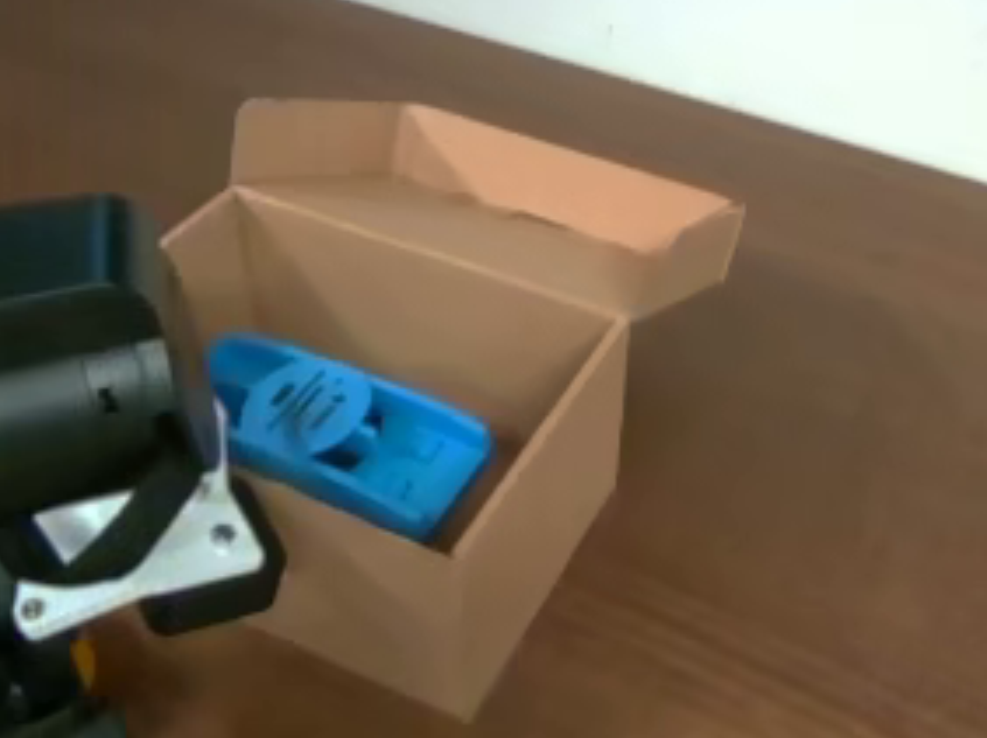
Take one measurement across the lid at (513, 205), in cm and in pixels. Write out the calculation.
Physical size ≈ 23.5 cm
Endpoints: (238, 119), (721, 271)
Size in the image = √((721 − 238)² + (271 − 119)²) = 506 px
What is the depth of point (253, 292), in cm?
53.4
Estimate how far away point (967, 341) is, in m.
0.610
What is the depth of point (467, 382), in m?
0.519
